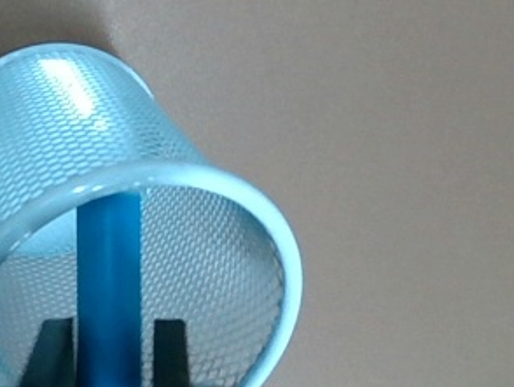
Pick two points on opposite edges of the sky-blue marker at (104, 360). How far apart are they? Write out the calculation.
Physical size ≈ 1.4 cm
Edges: (77, 361), (140, 360)
Size in pixels = √((140 − 77)² + (361 − 360)²) = 63 px
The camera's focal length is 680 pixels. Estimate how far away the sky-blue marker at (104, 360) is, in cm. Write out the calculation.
Depth = focal length × physical size ÷ size in pixels = 680 × 1.4 ÷ 63 = 15.1 cm
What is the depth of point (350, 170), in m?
0.29
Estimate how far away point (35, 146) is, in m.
0.16
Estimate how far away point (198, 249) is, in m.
0.20
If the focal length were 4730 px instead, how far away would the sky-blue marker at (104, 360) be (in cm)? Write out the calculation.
Depth = focal length × physical size ÷ size in pixels = 4730 × 1.4 ÷ 63 = 105.1 cm
